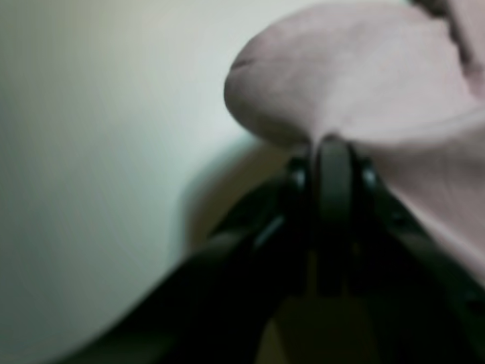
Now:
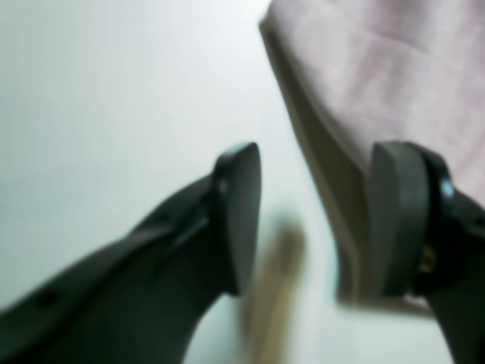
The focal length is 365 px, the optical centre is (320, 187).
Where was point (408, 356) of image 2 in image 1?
out of view
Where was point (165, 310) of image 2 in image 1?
on the gripper
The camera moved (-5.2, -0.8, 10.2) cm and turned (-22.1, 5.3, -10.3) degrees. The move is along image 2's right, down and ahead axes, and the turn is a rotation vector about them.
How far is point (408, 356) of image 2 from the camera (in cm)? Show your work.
Match in image 1: out of view, so can't triangulate
Estimated depth ≈ 19.0 cm
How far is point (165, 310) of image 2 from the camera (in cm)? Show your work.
Match in image 1: it moves with the camera, so can't triangulate
Estimated depth ≈ 7.7 cm
